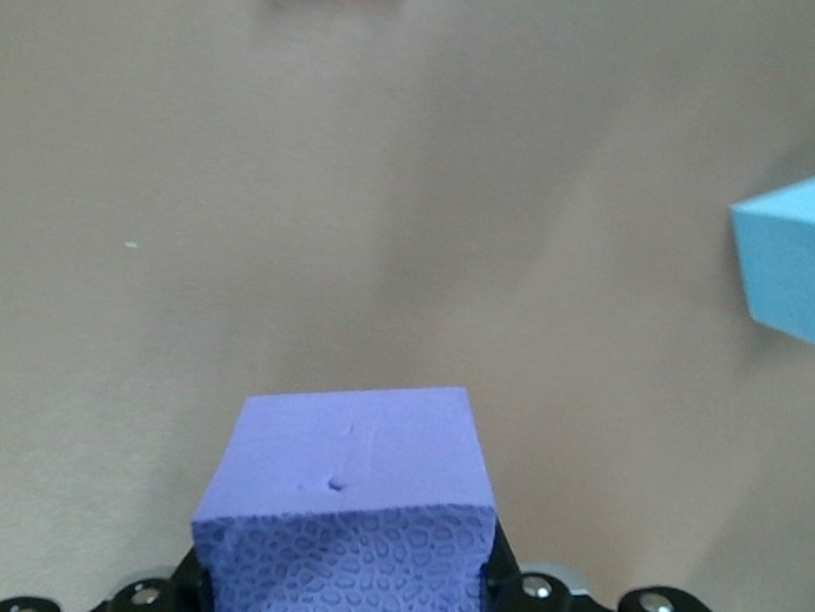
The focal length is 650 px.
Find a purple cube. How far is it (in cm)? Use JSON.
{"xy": [345, 522], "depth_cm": 11.7}
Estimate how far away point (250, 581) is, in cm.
11.8
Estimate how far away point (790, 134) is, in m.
0.306
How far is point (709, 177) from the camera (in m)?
0.306
